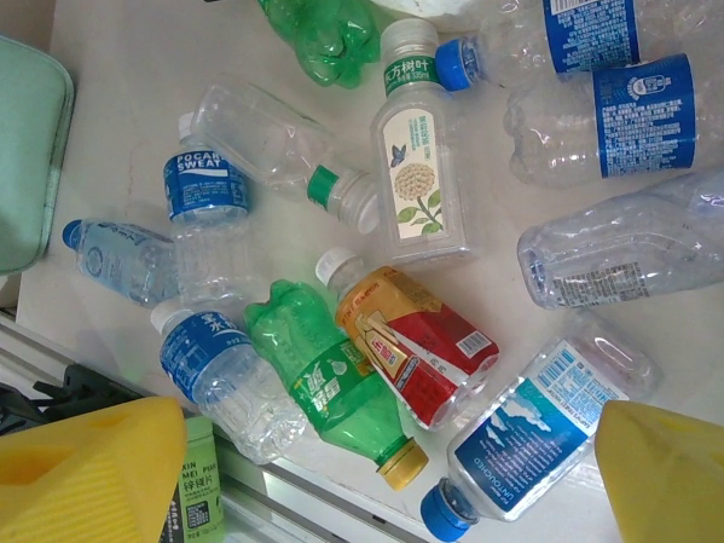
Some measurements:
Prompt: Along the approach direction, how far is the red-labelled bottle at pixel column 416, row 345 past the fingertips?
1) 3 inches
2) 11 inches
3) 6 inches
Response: 3

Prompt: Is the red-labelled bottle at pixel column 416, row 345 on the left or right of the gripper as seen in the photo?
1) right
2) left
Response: 1

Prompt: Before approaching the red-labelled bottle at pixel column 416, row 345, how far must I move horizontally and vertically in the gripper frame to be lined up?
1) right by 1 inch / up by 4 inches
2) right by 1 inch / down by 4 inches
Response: 2

